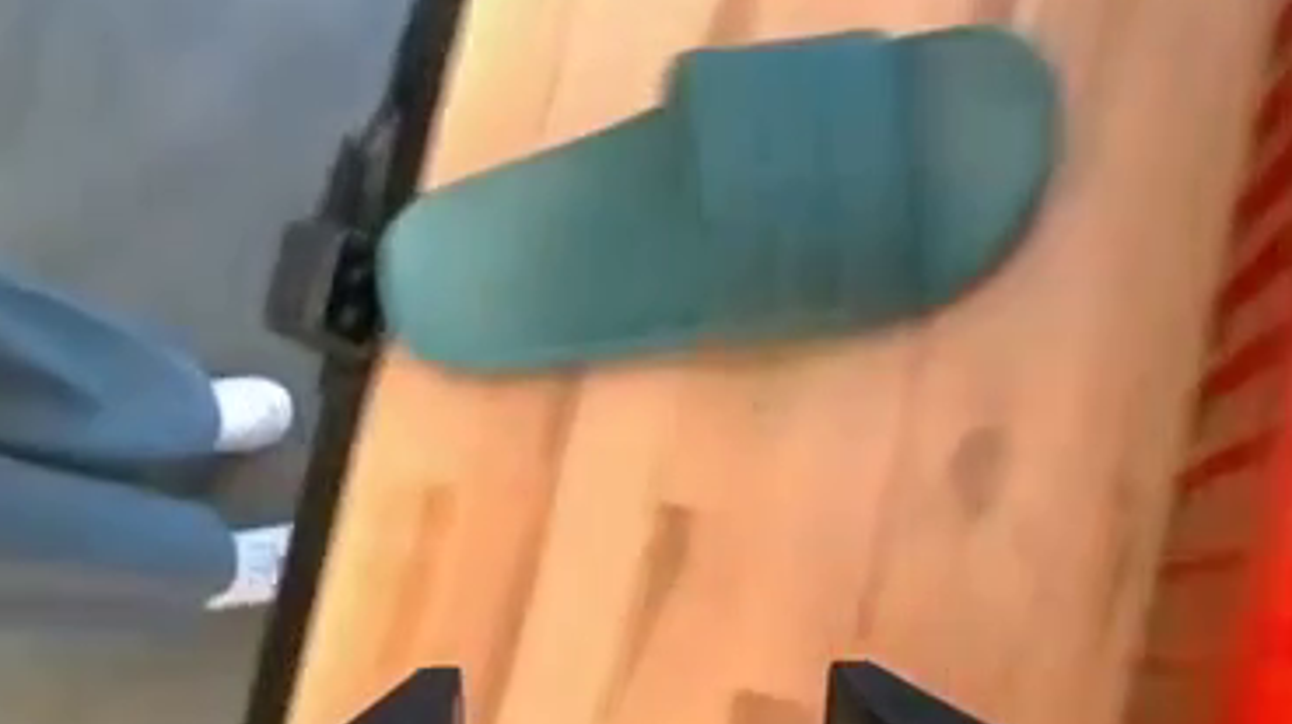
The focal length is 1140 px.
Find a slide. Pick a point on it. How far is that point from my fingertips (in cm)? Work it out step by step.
Where the fingertips would meet: at (657, 713), depth ≈ 10.9 cm
Slide: at (723, 180), depth ≈ 38.5 cm
Ahead = object depth − fingertip depth = 38.5 − 10.9 = 27.6 cm
Right of the fingertips ≈ 4.9 cm
Down from the fingertips ≈ -13.4 cm
Distance = √(ahead² + right² + down²) = √(27.6² + 4.9² + (-13.4)²) = 31.1 cm
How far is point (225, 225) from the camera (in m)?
1.57
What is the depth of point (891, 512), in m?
0.42
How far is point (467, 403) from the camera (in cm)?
47.7
